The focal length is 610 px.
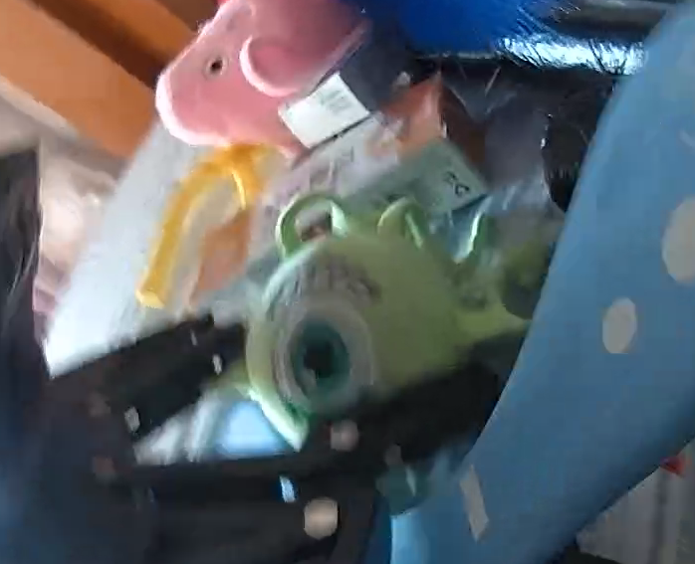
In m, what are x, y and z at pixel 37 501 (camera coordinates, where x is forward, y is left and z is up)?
(0.107, 0.064, -0.041)

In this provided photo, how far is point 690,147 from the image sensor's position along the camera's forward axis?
0.070 meters

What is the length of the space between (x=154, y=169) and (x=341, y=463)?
1.676ft

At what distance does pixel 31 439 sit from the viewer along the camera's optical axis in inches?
4.32

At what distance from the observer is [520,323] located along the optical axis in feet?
0.490

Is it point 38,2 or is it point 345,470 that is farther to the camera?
point 38,2

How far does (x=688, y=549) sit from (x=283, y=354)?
96 millimetres

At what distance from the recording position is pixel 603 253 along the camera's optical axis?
81 mm

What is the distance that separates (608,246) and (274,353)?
0.076 metres

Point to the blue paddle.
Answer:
(689, 267)

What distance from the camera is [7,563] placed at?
103 mm

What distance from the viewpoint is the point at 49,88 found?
86.9 centimetres

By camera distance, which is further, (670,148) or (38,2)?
(38,2)

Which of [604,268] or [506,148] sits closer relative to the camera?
[604,268]

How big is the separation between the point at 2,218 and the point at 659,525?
0.144 metres

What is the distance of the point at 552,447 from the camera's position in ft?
0.277

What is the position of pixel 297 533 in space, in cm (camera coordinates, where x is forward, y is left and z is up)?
(11.2, 1.1, -4.8)

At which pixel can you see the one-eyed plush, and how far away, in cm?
(331,316), 13.5 cm

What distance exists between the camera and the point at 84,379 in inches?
6.49
